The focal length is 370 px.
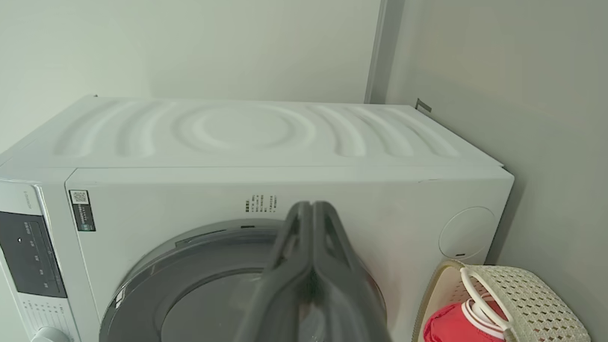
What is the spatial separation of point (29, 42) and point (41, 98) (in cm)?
13.7

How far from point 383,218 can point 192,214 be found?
28.1 centimetres

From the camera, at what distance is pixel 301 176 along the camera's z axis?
53.8 cm

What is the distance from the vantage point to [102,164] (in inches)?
20.80

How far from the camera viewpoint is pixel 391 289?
0.603m

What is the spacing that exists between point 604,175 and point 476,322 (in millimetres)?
258

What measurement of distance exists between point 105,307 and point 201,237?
0.207 m

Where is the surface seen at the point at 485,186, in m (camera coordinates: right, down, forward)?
(0.272, 0.024, 0.553)

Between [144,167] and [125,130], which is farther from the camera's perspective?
[125,130]

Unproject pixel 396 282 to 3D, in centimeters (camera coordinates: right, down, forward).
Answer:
(15.3, 18.7, 59.7)

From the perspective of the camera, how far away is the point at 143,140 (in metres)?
0.611

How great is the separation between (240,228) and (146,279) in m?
0.152

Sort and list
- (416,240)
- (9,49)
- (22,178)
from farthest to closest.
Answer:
(9,49)
(416,240)
(22,178)

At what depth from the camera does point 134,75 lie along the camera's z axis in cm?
97.3

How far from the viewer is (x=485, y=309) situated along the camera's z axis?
45.3cm

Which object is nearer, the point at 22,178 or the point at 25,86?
the point at 22,178

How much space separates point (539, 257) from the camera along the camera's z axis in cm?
56.7

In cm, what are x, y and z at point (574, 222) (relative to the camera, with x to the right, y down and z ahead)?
(38.7, 7.3, 51.6)

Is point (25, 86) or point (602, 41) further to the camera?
point (25, 86)

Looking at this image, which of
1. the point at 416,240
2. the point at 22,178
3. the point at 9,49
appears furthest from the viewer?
the point at 9,49

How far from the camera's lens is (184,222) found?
519 millimetres

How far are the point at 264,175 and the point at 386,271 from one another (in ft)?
0.832

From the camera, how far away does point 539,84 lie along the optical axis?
57.9 cm
